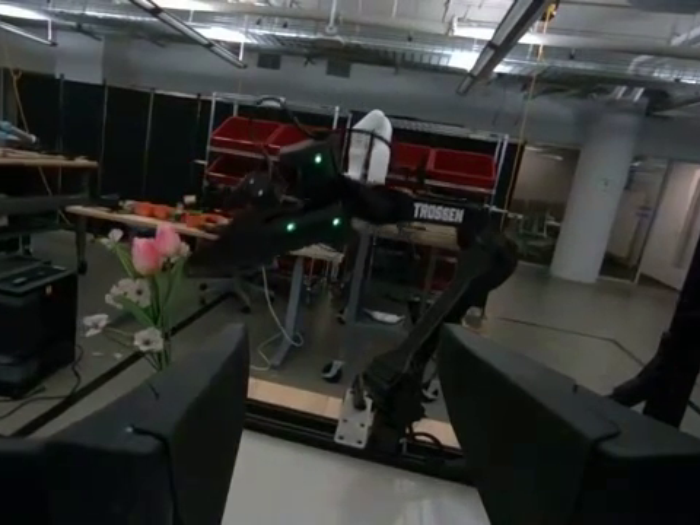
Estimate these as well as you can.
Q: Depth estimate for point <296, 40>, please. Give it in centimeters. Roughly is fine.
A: 490 cm.
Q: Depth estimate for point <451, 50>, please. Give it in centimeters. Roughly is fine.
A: 483 cm.
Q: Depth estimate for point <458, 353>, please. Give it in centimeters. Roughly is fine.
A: 10 cm.
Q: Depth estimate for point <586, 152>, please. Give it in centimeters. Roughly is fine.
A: 552 cm.
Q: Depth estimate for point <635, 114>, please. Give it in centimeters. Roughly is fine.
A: 550 cm.
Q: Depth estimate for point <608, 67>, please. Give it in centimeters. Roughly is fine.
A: 486 cm.
